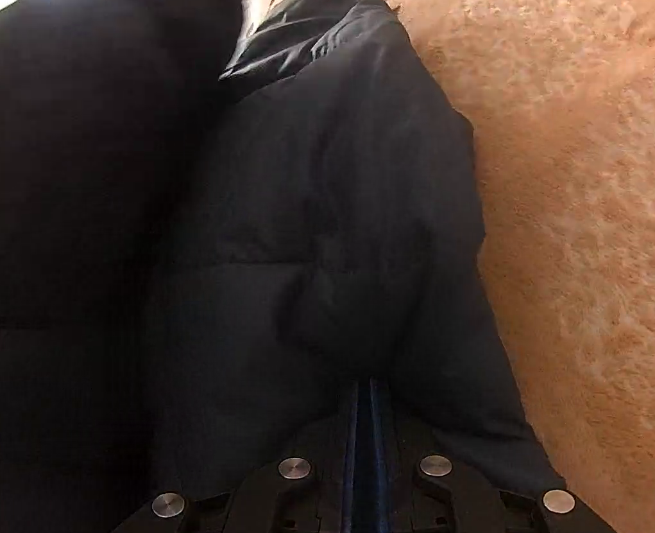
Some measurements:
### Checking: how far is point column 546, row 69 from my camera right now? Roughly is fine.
11cm

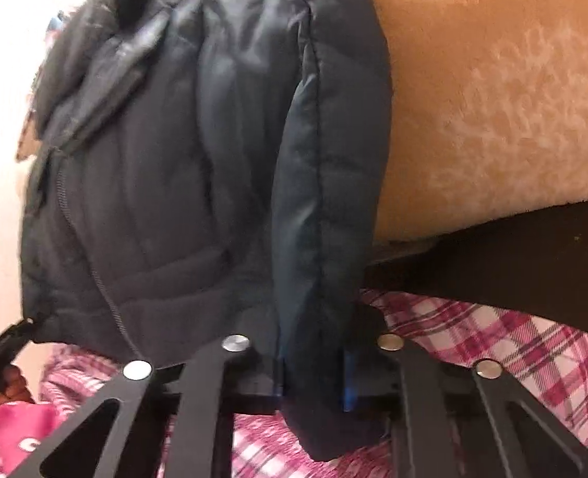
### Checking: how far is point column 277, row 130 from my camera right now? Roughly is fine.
10cm

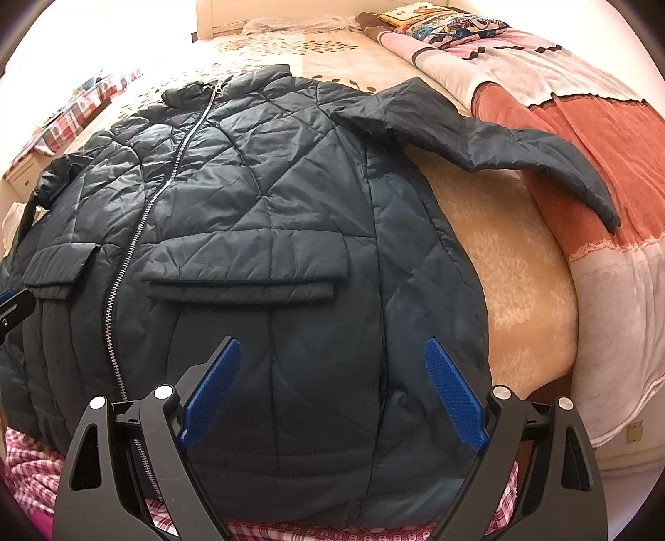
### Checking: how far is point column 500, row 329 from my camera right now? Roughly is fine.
18cm

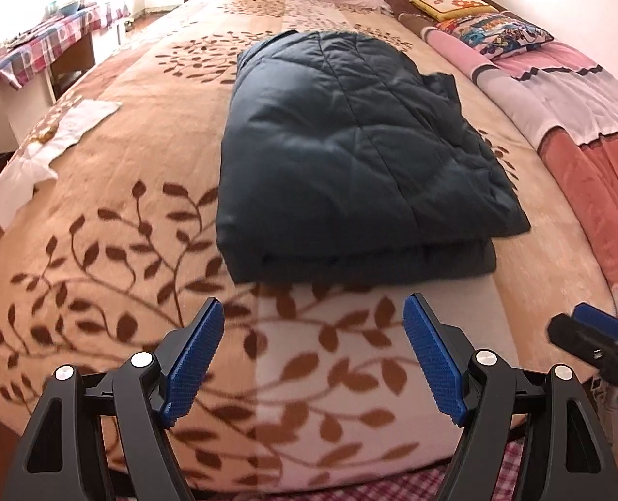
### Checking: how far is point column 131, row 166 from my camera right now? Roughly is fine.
29cm

